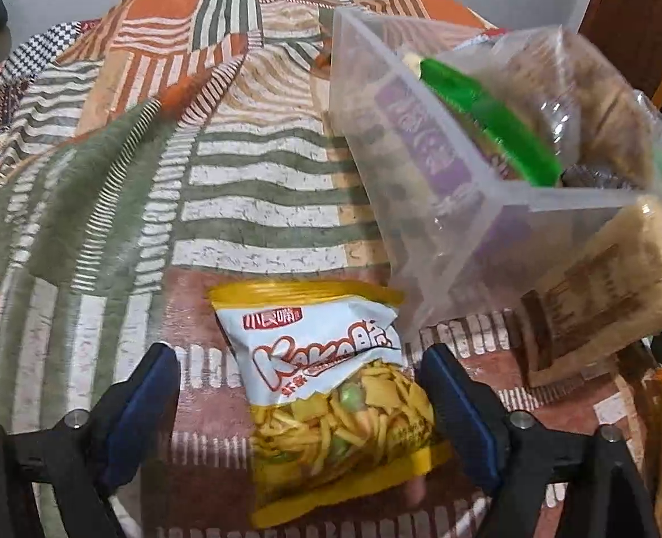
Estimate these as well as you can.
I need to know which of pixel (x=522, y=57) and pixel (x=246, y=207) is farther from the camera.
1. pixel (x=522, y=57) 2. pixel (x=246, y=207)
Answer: 2. pixel (x=246, y=207)
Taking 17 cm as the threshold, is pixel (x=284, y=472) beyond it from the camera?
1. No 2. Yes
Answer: 1. No
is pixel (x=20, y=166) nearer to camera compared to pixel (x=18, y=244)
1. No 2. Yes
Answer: 1. No
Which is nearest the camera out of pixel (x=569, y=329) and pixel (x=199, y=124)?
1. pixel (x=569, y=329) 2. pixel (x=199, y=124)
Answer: 1. pixel (x=569, y=329)
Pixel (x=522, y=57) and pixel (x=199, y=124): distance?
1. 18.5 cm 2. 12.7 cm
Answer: 1. 18.5 cm
